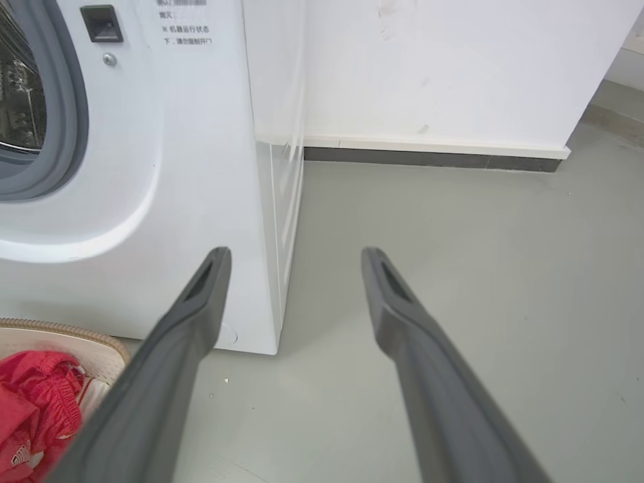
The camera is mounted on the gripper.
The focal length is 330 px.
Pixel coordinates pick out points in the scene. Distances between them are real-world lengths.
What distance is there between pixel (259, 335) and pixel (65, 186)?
about 30.4cm
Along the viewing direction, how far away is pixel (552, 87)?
about 76.9cm
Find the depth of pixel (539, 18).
about 67.2cm
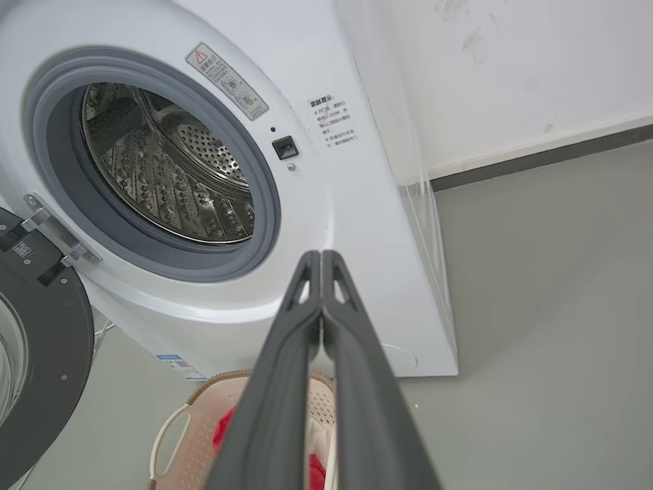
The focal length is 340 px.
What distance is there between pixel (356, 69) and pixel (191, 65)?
about 15.7cm
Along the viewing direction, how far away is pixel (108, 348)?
about 109.2cm
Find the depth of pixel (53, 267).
about 49.0cm
